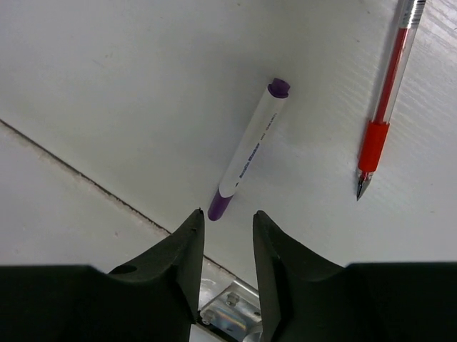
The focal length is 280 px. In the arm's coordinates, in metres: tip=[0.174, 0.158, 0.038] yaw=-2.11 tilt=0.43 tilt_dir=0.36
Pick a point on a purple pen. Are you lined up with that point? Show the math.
Purple pen: pixel (248, 147)
Spot straight below the gripper: (257, 162)
Gap right in the picture ≈ -0.007 m
Gap up in the picture ≈ 0.011 m
Picture right, in the arm's axes = (cos(yaw), sin(yaw)) = (cos(-2.11), sin(-2.11)) = (-0.513, -0.858)
Picture up, in the arm's axes = (-sin(yaw), cos(yaw)) = (0.858, -0.513)
Move = gap right × picture right + gap up × picture up = -0.007 × (-0.513, -0.858) + 0.011 × (0.858, -0.513) = (0.013, 0.000) m
Target = tip + move = (0.174, 0.158) + (0.013, 0.000) = (0.187, 0.158) m
Length of the move = √(0.013² + 0.000²) = 0.013 m
Lined up (within 0.02 m)? 0.013 < 0.02, so yes
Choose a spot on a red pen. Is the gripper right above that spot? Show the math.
Red pen: pixel (386, 107)
Spot straight below the gripper: (257, 162)
Gap right in the picture ≈ 0.068 m
Gap up in the picture ≈ 0.050 m
Picture right, in the arm's axes = (cos(yaw), sin(yaw)) = (cos(-2.11), sin(-2.11)) = (-0.513, -0.858)
Picture up, in the arm's axes = (-sin(yaw), cos(yaw)) = (0.858, -0.513)
Move = gap right × picture right + gap up × picture up = 0.068 × (-0.513, -0.858) + 0.050 × (0.858, -0.513) = (0.008, -0.084) m
Target = tip + move = (0.174, 0.158) + (0.008, -0.084) = (0.182, 0.074) m
Length of the move = √(0.008² + (-0.084)²) = 0.084 m
Lined up (within 0.02 m)? 0.084 ≥ 0.02, so no
